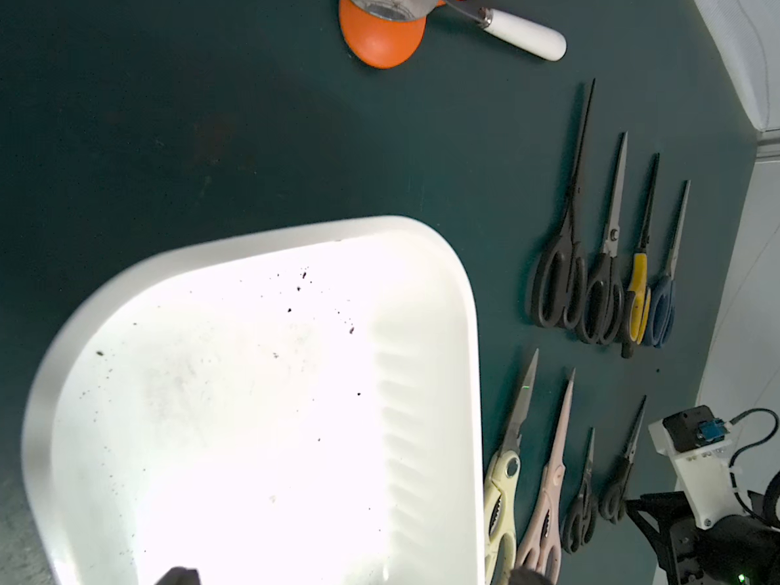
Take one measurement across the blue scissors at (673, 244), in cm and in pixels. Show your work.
Physical size ≈ 16.1 cm
Edge pixels: (655, 346), (685, 182)
Size in pixels = √((685 − 655)² + (346 − 182)²) = 167 px
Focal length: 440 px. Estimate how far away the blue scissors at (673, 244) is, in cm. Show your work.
Depth = focal length × physical size / size in pixels = 440 × 16.1 / 167 = 42.4 cm
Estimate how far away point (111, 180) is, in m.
0.154
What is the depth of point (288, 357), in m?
0.203
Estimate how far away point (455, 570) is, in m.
0.223
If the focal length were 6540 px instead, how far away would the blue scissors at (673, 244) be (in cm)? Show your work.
Depth = focal length × physical size / size in pixels = 6540 × 16.1 / 167 = 630.5 cm
